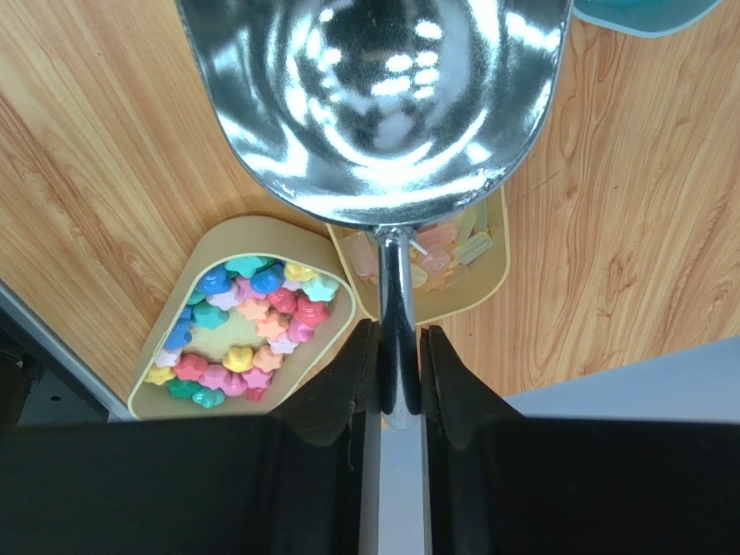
How far is point [210, 201] from me, looking through this camera? No need to be exact. -> Approx. 12 inches.
For this image, determine the depth of point [43, 310]. No need to be exact. -> Approx. 13 inches.
Which one is deeper in the image, point [240, 341] or point [516, 122]? -> Point [240, 341].
Would you say point [81, 220] sits under 8 inches away from the camera? True or false? -> False.
Compute the depth of point [277, 207] in camera coordinates. No need to be exact. -> Approx. 12 inches.
Please verify whether the lens is less than 5.8 inches from point [235, 187]. True or false? -> False.
What's the 3D distance point [277, 207] to point [81, 220]? No need to be exact. -> Approx. 4 inches.
